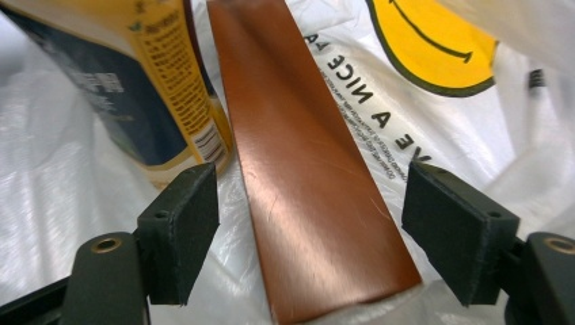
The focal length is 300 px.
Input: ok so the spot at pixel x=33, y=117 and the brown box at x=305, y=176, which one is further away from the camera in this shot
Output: The spot at pixel x=33, y=117, it's more distant.
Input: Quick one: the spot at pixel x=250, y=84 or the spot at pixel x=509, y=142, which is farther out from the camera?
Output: The spot at pixel x=509, y=142, I'd say.
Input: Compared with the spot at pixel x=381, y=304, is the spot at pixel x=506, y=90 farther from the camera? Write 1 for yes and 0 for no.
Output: 1
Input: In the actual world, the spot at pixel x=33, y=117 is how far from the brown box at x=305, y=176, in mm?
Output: I'd say 194 millimeters.
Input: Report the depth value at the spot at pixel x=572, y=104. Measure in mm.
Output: 202 millimeters.
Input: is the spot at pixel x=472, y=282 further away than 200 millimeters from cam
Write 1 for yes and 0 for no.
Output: 0
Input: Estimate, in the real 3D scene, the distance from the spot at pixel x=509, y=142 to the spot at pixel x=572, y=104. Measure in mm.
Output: Estimated: 68 millimeters.
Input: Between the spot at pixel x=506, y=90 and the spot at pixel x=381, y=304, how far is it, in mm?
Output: approx 195 millimeters
